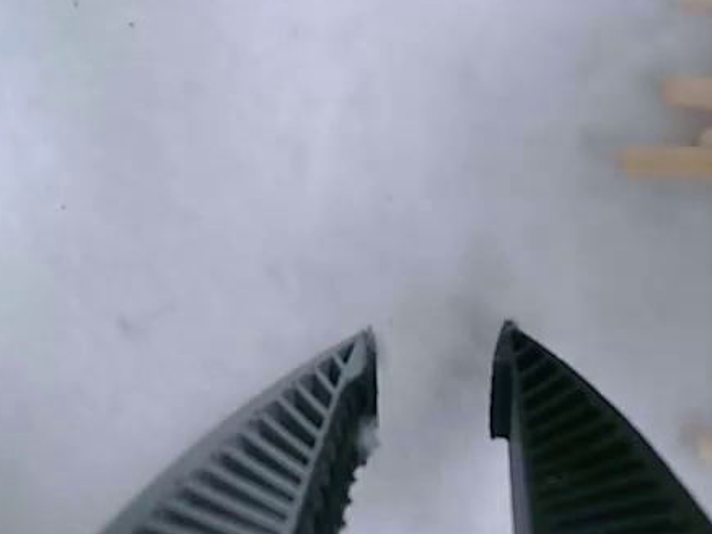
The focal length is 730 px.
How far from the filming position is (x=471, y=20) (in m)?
0.149

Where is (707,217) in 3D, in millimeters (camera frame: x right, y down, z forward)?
(68, -9, 137)

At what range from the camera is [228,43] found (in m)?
0.165

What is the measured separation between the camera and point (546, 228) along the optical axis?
0.147m

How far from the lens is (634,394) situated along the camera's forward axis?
14.3 cm

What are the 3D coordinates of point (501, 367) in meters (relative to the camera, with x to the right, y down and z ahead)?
(0.024, 0.017, 0.121)

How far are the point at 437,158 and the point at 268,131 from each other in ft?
0.127

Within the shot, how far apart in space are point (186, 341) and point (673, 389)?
106mm

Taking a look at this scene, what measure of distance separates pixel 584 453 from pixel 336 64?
0.320ft

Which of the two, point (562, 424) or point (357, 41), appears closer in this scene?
point (562, 424)

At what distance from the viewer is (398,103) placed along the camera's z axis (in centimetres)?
15.5

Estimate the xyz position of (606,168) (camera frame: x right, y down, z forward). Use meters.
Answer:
(0.050, -0.020, 0.142)

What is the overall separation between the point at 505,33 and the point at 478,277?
0.051 meters

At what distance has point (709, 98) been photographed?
130mm

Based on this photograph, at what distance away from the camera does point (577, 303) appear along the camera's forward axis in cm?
14.6

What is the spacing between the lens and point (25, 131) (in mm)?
182

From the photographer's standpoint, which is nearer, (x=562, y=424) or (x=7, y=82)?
(x=562, y=424)

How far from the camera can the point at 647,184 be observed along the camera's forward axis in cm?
14.0

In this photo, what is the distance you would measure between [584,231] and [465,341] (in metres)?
0.033

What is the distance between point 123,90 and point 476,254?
9.0cm

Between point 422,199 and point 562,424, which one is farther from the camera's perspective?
point 422,199
